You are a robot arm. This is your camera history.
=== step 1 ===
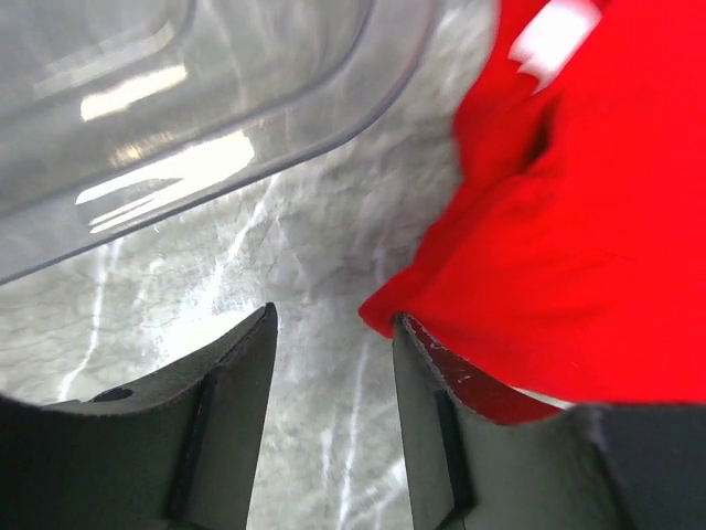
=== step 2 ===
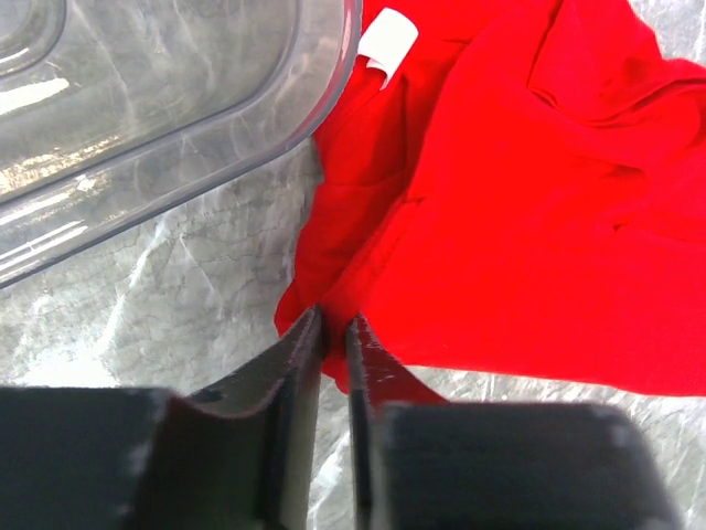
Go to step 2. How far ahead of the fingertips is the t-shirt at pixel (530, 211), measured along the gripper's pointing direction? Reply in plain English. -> Estimated 9.1 cm.
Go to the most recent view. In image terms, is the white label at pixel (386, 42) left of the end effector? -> No
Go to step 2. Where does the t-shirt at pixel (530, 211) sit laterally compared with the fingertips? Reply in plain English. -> Approximately 10.1 cm right.
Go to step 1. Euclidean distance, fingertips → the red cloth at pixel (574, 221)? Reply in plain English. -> 11.3 cm.
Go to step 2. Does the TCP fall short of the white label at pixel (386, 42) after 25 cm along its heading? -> No
